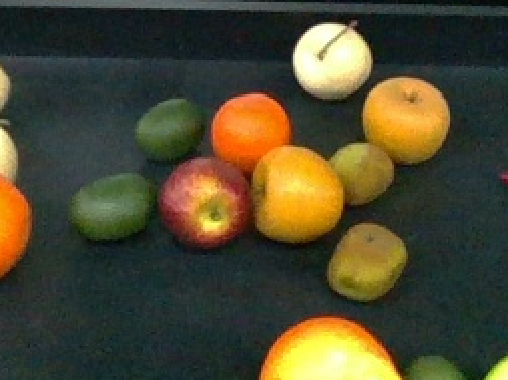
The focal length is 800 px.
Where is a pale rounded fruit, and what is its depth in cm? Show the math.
Pixel: (406, 111)
Edges: (362, 120), (448, 120)
Apparent size = 448 - 362 = 86 px
Physical size ≈ 8.6 cm
Depth = focal length · physical size / apparent size = 800 · 8.6 / 86 = 80.0 cm
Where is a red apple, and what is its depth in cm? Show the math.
Pixel: (205, 196)
Edges: (201, 157), (207, 247)
Apparent size = √((207 - 201)² + (247 - 157)²) = 90 px
Physical size ≈ 8.1 cm
Depth = focal length · physical size / apparent size = 800 · 8.1 / 90 = 72.0 cm
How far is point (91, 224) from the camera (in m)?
0.706
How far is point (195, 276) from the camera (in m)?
0.683
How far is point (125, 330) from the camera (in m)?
0.635
